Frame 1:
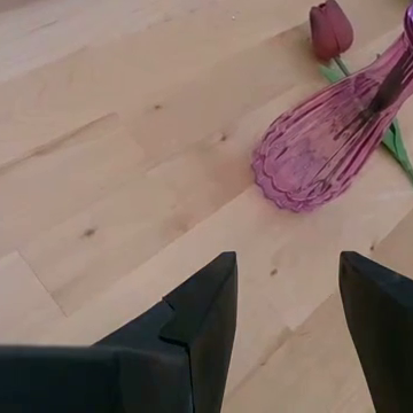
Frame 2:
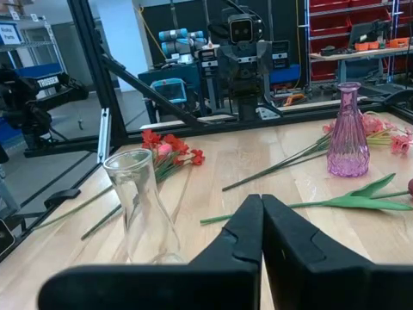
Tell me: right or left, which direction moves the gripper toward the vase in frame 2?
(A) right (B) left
A

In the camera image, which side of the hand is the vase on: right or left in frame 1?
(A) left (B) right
B

